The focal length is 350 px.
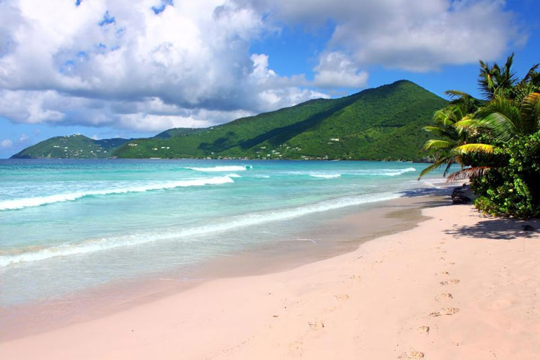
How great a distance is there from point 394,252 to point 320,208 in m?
8.53

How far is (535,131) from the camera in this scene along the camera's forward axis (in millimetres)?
9852

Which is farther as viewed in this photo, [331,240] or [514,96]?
[514,96]

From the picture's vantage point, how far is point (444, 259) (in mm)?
6605

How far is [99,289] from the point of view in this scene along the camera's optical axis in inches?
241

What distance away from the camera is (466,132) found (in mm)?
16484

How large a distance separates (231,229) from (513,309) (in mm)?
8521

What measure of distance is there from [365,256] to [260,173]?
44.3 metres

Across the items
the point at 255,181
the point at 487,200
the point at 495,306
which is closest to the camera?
the point at 495,306

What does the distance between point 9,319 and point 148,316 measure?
79.5 inches

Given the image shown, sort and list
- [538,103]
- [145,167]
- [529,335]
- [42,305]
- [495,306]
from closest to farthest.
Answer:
[529,335] → [495,306] → [42,305] → [538,103] → [145,167]

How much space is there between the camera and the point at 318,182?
33.3 meters

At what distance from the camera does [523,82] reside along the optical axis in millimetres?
14328

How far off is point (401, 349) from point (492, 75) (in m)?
20.6

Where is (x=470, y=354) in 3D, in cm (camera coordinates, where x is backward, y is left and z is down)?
(-328, -190, 165)

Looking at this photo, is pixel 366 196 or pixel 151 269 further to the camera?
pixel 366 196

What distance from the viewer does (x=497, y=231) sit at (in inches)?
351

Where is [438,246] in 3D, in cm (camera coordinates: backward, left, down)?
(-787, -383, 150)

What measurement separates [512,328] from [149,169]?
201ft

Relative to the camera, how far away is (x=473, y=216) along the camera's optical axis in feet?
39.1

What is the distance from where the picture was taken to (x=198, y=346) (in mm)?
3977

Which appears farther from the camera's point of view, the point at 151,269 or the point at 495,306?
the point at 151,269

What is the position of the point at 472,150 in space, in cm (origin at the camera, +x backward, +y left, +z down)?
(-1130, -663, -95)
